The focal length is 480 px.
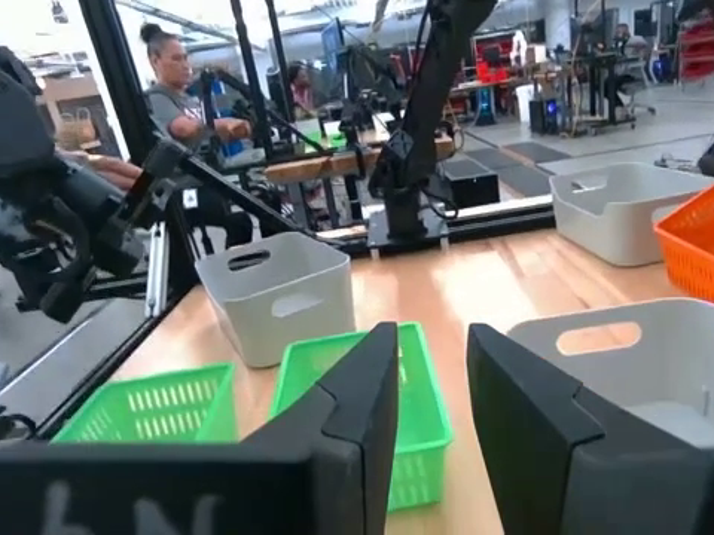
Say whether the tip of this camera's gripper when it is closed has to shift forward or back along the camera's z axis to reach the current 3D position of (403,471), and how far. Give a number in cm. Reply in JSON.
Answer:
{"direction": "forward", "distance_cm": 16.9}

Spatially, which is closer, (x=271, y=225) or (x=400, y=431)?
(x=400, y=431)

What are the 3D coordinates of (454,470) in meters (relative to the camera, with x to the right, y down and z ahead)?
(0.066, 0.135, 0.316)

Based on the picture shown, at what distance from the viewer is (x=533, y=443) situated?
70mm

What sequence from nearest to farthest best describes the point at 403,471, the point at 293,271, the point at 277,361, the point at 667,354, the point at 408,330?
the point at 403,471 → the point at 667,354 → the point at 408,330 → the point at 277,361 → the point at 293,271

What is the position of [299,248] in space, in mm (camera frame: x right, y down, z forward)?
(-75, -25, 652)

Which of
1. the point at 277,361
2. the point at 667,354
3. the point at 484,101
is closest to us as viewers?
the point at 667,354

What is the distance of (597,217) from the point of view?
558 millimetres

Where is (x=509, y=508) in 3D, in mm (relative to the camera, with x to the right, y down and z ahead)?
(26, 41, 79)

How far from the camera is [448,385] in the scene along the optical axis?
407 mm

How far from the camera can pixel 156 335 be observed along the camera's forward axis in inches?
24.75

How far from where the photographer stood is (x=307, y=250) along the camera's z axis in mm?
638

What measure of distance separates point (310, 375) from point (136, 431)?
14.7cm

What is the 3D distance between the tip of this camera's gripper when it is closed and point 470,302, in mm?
452

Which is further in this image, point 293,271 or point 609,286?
point 293,271

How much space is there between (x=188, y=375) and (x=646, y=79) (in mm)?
5423

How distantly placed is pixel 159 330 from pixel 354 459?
639mm

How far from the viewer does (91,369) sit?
0.57 meters

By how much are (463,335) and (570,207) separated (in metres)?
0.27

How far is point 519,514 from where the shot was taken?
7.5 centimetres

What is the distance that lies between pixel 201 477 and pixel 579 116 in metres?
5.29

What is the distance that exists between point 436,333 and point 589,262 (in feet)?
0.80

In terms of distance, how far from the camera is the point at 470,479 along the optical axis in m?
0.30

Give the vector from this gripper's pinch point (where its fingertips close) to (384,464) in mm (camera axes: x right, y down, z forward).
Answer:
(-14, 15, -28)

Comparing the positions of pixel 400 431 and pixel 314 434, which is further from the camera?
pixel 400 431

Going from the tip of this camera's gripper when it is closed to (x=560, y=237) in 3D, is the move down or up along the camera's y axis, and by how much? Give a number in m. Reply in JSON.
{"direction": "up", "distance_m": 0.063}

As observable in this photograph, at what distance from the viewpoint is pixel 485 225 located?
748 mm
